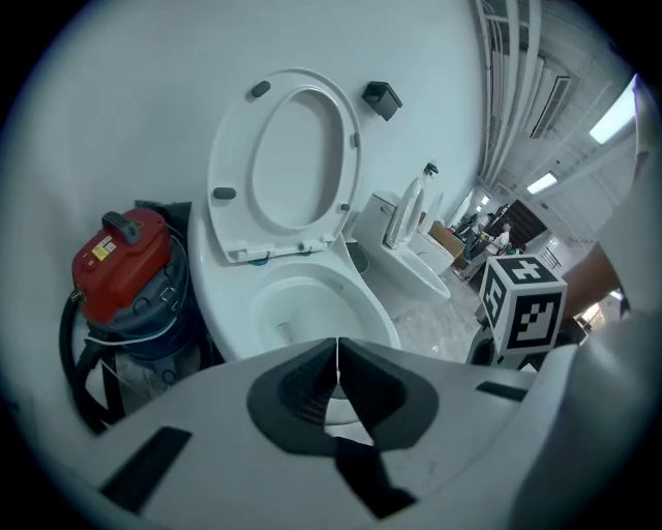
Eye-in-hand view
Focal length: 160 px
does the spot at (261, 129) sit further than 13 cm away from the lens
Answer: yes
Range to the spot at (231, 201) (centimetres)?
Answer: 23.5
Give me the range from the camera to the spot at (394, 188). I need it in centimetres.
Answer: 121.6
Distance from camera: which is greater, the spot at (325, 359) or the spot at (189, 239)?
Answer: spot at (189, 239)
